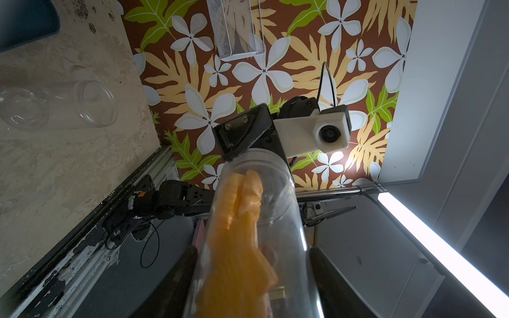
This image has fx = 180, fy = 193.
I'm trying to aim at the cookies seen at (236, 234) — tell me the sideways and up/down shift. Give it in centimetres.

Left: 0.7 cm, then up: 2.3 cm.

